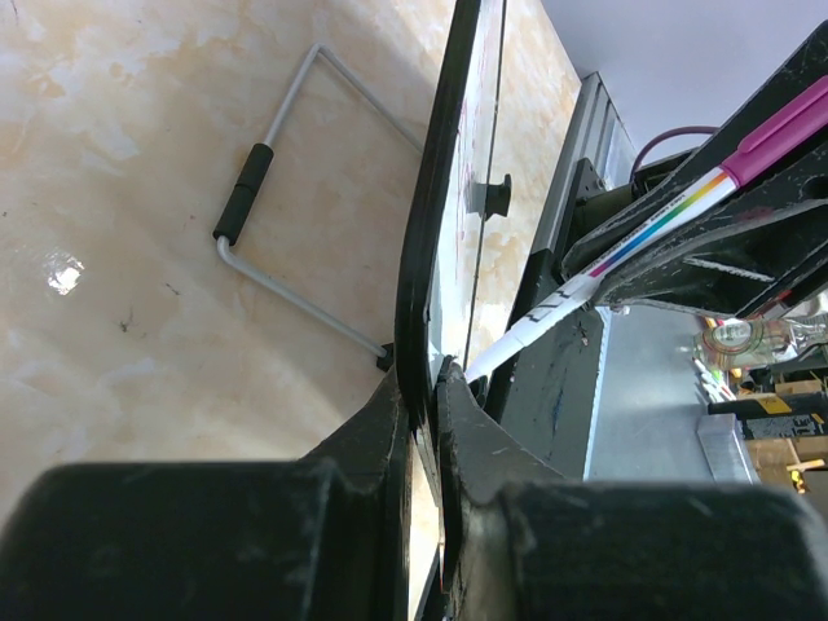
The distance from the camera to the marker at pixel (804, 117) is seventeen centimetres.
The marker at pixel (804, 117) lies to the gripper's right.
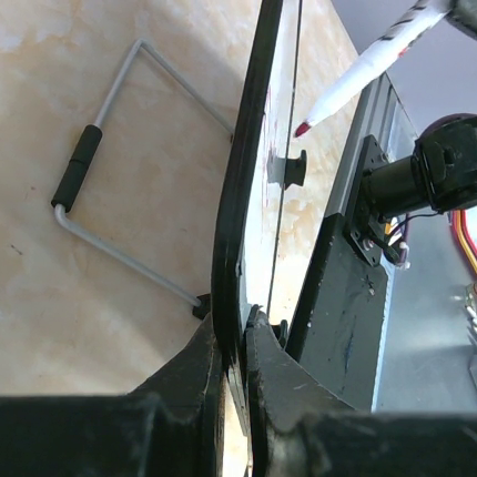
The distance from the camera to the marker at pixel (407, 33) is fifteen centimetres.
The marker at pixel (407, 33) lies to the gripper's right.
